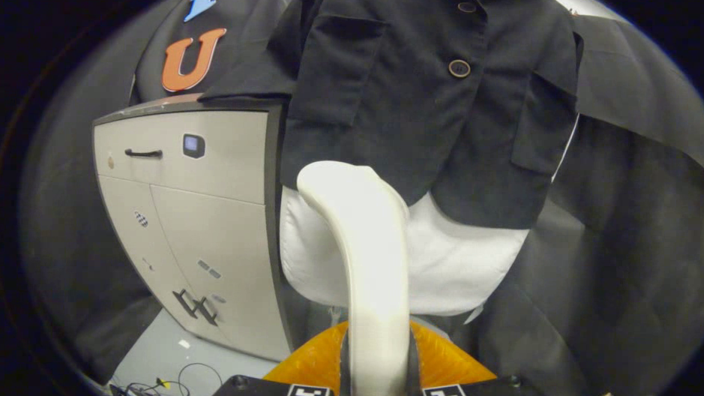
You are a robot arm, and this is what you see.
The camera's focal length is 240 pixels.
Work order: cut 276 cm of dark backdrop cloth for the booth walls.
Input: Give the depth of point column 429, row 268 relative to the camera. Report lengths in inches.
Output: 11.9 inches
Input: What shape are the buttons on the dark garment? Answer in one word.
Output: Round
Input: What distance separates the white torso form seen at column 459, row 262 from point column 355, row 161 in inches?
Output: 8.2 inches
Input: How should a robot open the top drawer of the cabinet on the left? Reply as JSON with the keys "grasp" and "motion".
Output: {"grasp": "the dark bar handle", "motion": "pull gently straight outward"}
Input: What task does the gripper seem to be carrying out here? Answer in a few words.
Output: Apparently steaming a hanging garment
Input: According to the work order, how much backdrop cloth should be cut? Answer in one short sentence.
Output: The work order calls for 276 cm of backdrop cloth.
